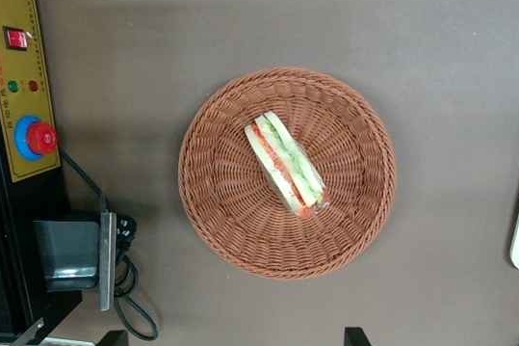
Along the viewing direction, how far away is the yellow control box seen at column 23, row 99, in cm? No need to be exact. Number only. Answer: 47
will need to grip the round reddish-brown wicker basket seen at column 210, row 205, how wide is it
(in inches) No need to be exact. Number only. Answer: 11
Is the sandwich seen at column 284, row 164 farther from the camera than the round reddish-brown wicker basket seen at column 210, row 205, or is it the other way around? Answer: round reddish-brown wicker basket
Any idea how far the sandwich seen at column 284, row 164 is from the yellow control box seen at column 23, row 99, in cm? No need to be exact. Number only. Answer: 34
